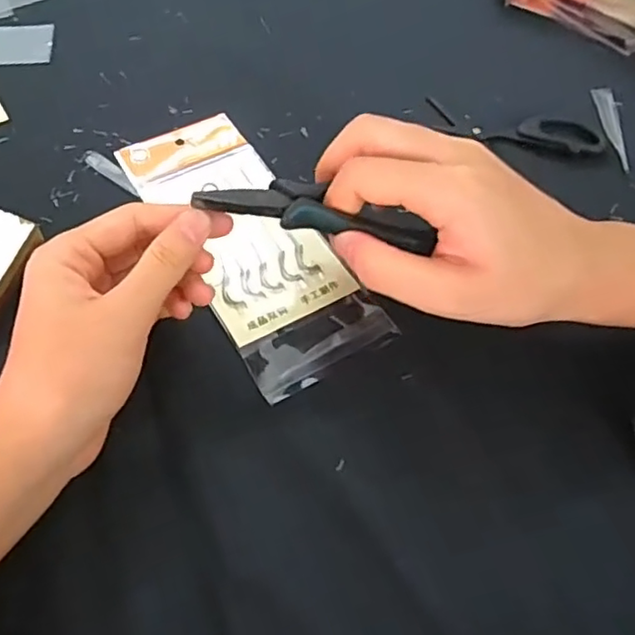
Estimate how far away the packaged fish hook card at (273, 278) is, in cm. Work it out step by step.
Endpoints: (172, 131), (325, 376)
Real size ≈ 15.3 cm
Size in pixels = sqrt((325 - 172)^2 + (376 - 131)^2) = 289 px
Focal length ≈ 610 px
Distance = focal length * real size / size in pixels = 610 * 15.3 / 289 = 32.3 cm
